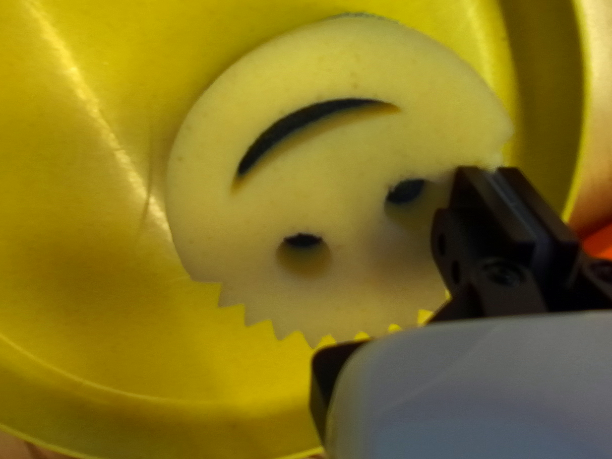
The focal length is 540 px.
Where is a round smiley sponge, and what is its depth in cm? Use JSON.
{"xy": [336, 125], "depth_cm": 14.5}
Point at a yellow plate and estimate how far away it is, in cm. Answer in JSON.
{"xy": [10, 49], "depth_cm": 17.1}
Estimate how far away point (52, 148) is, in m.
0.185
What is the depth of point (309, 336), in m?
0.176
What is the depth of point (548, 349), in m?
0.074
